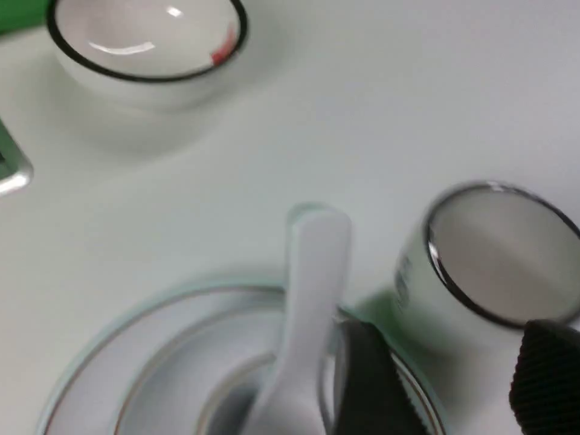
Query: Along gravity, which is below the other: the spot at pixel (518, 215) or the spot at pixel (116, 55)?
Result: spot at pixel (116, 55)
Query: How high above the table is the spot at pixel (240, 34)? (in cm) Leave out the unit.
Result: 4.9
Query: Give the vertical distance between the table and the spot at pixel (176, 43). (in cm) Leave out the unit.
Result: 2.4
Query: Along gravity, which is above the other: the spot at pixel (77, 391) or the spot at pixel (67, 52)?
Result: spot at pixel (67, 52)
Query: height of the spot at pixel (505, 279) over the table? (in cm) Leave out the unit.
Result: 6.9
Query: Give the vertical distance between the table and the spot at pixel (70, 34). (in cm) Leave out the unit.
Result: 4.7
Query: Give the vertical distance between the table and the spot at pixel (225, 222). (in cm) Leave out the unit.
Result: 0.0
